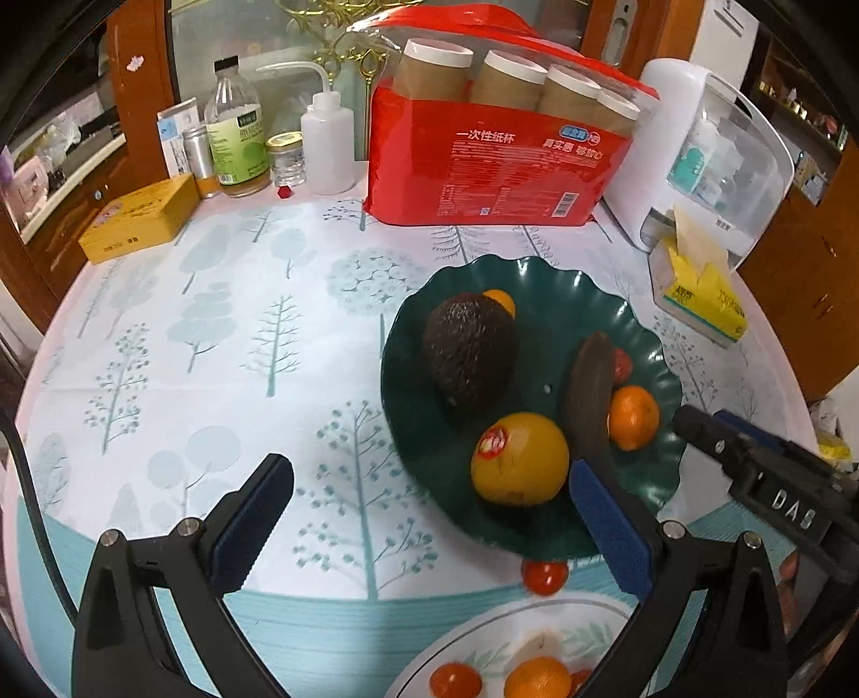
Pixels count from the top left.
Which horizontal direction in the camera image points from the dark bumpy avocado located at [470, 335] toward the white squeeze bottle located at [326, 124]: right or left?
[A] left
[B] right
A

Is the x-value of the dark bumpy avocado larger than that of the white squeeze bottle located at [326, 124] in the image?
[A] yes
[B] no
A

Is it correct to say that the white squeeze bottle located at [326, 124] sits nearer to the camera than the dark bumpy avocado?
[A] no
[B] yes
A

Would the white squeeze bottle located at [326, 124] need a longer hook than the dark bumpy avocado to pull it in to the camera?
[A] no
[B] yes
B

